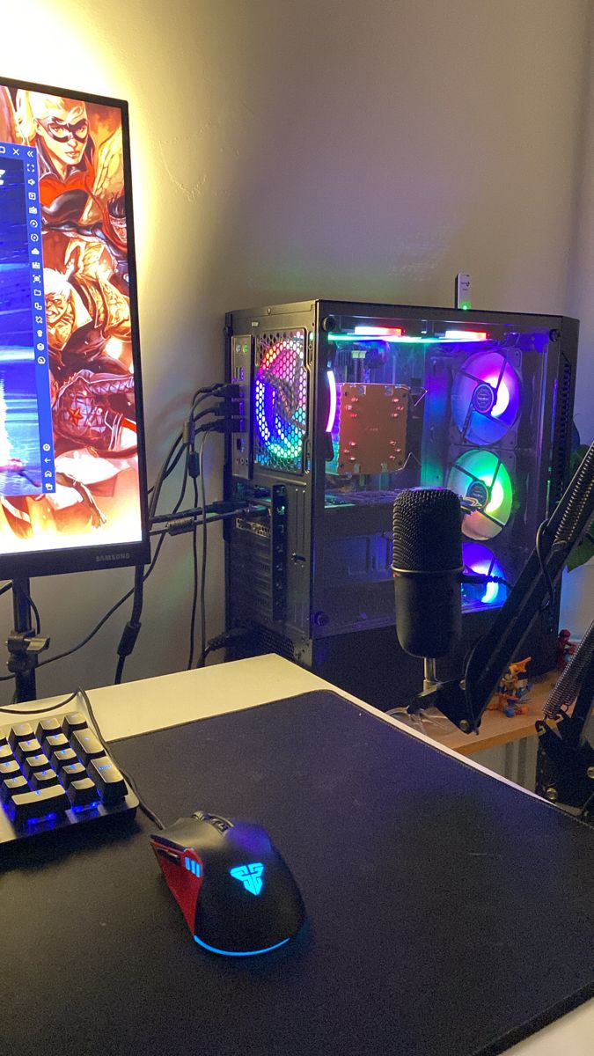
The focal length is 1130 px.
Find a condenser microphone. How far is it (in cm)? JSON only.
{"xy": [429, 570], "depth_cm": 82.7}
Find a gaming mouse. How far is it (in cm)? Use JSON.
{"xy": [230, 883], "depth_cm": 67.3}
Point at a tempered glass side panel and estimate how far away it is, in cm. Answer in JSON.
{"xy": [429, 440], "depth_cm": 128.6}
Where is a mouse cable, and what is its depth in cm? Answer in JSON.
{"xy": [120, 767], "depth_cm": 83.1}
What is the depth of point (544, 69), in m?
1.505
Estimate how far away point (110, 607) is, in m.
1.203
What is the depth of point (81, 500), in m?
0.933
